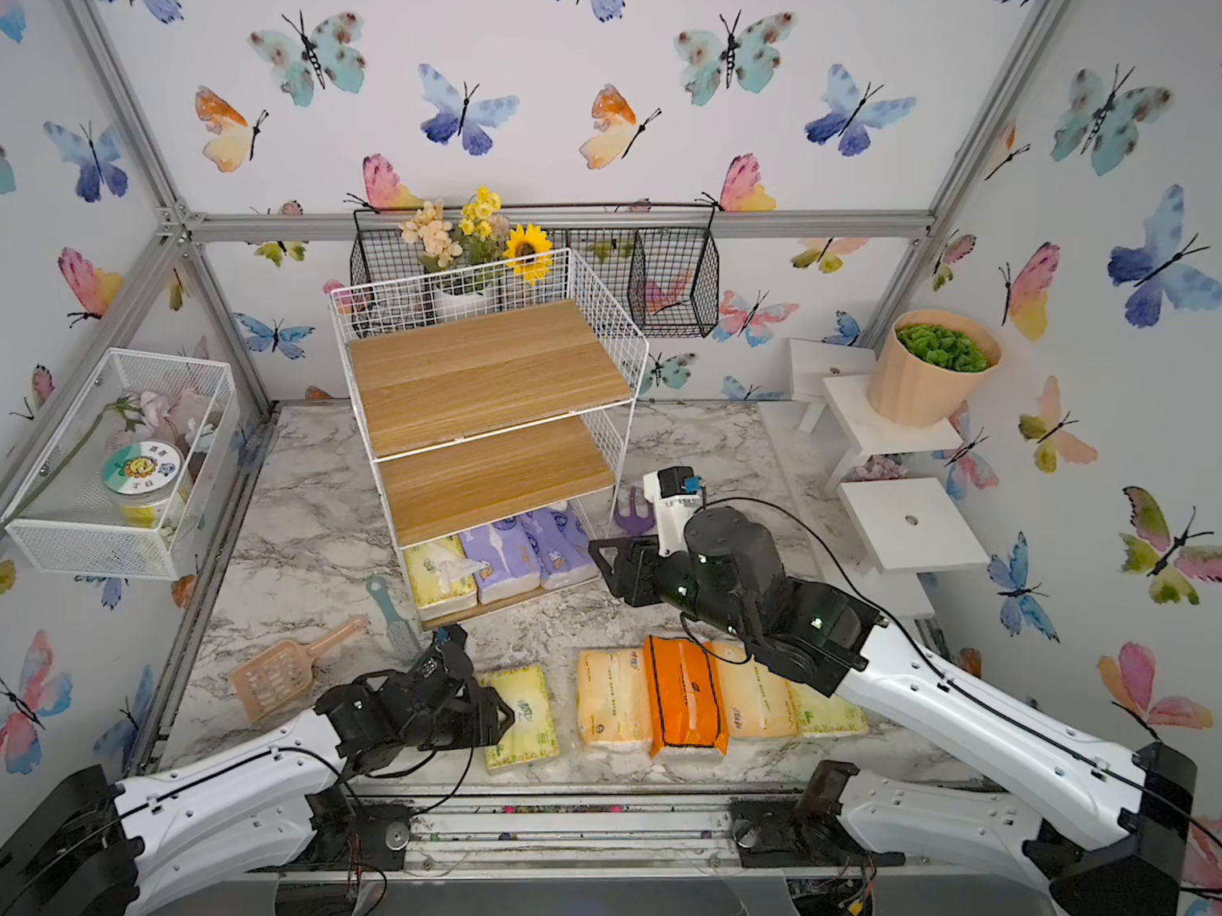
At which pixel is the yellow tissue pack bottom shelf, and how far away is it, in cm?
(441, 571), 90.9 cm
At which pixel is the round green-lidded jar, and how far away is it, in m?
(141, 476), 0.659 m
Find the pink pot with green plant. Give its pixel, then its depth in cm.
(928, 366), 79.0 cm
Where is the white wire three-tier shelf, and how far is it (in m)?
(500, 393), 0.669 m
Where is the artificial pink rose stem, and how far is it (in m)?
(185, 416), 0.800 m
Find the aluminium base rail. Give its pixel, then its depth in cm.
(690, 840), 75.9 cm
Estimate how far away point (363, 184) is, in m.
0.929
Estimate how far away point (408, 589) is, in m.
0.890
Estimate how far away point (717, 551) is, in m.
0.512
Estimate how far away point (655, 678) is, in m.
0.814
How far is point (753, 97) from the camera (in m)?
0.834
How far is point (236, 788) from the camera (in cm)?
49.4
